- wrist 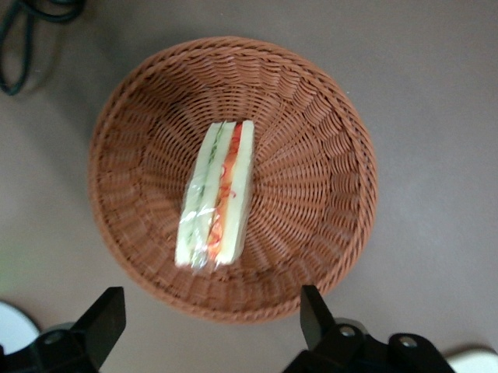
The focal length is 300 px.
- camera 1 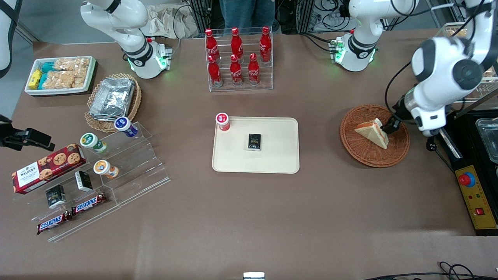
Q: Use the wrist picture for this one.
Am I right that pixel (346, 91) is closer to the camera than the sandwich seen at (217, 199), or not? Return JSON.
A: {"estimate": false}
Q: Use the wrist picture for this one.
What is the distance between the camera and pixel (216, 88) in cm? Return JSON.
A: {"estimate_cm": 32.0}
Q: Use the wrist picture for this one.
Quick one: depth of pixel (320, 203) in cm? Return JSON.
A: {"estimate_cm": 33.4}
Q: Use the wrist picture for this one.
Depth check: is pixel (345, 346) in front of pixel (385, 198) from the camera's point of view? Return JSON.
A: {"estimate": true}
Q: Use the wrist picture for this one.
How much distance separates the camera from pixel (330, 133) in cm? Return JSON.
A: {"estimate_cm": 30.2}
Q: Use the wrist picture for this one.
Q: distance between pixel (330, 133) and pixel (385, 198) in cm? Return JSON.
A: {"estimate_cm": 10.3}
